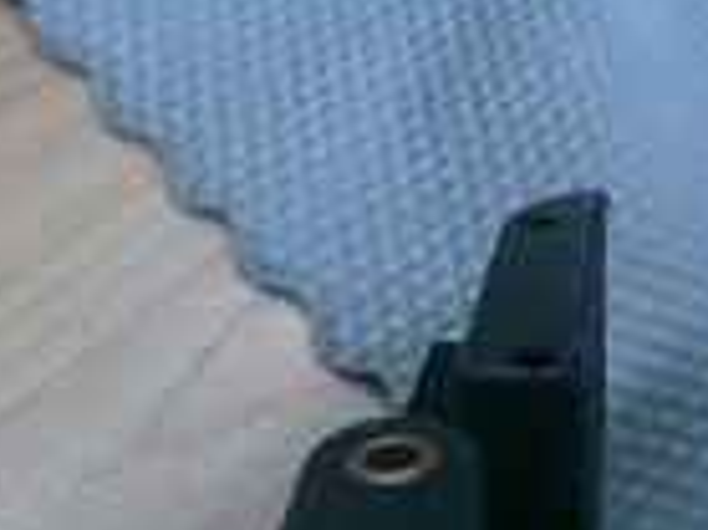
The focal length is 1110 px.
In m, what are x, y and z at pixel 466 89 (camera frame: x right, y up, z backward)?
(0.014, 0.022, -0.141)

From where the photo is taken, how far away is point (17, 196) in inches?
5.34

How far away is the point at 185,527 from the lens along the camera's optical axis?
0.116m

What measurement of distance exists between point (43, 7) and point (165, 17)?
0.048 ft

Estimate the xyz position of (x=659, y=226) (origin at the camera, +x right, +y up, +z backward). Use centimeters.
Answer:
(3.6, 0.5, -12.9)

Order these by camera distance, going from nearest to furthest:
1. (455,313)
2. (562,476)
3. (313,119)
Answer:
1. (562,476)
2. (455,313)
3. (313,119)

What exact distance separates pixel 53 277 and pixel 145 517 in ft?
0.097

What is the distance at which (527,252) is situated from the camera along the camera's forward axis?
0.293 ft

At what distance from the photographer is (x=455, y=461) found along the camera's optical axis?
0.230ft

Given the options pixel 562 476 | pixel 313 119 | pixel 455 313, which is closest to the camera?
pixel 562 476

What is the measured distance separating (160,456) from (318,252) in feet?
0.090

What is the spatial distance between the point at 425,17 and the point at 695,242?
0.047 meters

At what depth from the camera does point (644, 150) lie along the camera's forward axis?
0.135 metres

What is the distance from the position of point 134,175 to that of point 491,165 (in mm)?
41

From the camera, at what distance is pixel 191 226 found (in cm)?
13.3

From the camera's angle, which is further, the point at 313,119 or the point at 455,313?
the point at 313,119

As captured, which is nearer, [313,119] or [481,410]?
[481,410]

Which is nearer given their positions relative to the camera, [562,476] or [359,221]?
[562,476]

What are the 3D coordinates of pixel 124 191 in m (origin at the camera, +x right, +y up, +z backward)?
(-0.025, 0.009, -0.136)

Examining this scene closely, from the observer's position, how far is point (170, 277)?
0.426 ft

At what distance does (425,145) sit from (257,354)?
1.28 inches

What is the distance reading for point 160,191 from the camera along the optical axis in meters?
0.135

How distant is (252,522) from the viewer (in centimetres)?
11.6
